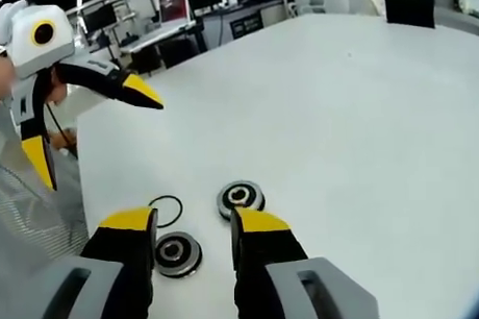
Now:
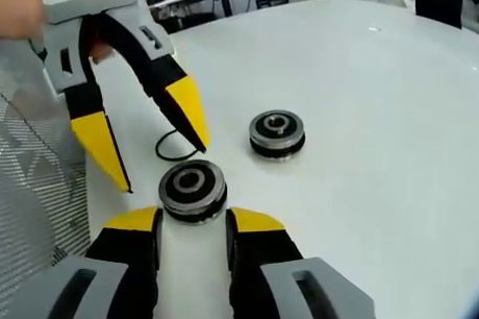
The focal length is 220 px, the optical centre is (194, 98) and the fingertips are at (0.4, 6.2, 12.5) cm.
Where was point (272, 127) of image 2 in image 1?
[235, 200]
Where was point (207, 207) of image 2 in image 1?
[187, 269]
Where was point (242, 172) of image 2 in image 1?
[214, 237]
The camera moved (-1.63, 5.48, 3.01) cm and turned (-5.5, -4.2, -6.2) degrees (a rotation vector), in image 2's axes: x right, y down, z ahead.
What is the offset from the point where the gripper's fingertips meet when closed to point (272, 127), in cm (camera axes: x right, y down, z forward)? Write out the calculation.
Match in image 1: (235, 200)
Lens distortion: too large to triangulate
Estimated depth ≈ 15.7 cm
Right of the camera ≈ 5.8 cm
Down from the camera ≈ 2.2 cm
From the fingertips = (right, down, depth) - fingertips = (5.8, 2.2, 15.7) - (0.4, 6.2, 12.5) = (5.4, -4.0, 3.2) cm
Is that point where the fingertips would close? no
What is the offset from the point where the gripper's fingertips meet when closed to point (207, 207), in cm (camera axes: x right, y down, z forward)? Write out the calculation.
Match in image 1: (187, 269)
Lens distortion: too large to triangulate
Estimated depth ≈ 11.3 cm
Right of the camera ≈ 0.7 cm
Down from the camera ≈ 6.1 cm
From the fingertips = (right, down, depth) - fingertips = (0.7, 6.1, 11.3) - (0.4, 6.2, 12.5) = (0.3, -0.1, -1.2) cm
Is that point where the fingertips would close? yes
